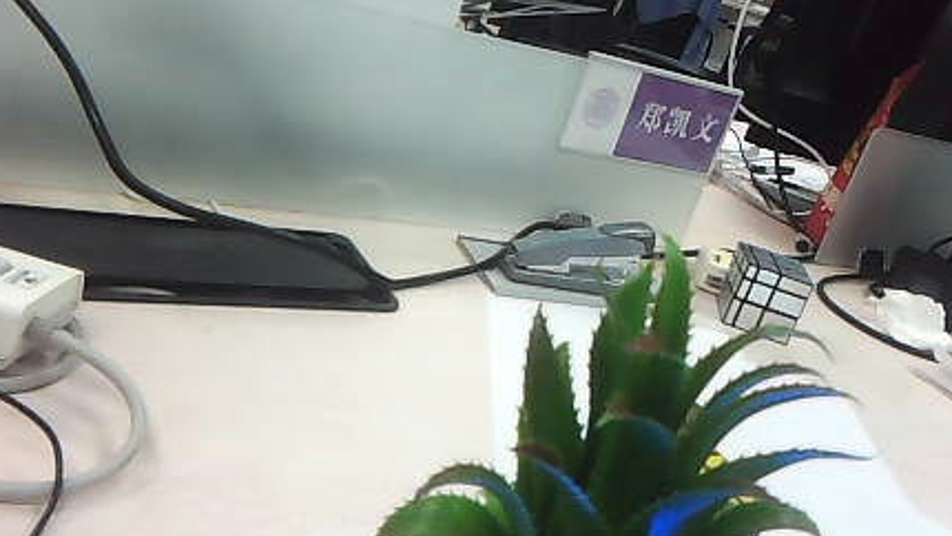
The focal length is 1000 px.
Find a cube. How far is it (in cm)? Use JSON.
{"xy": [767, 291], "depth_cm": 83.0}
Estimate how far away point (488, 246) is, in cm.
81.7
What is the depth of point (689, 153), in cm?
93.4
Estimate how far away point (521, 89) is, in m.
0.82
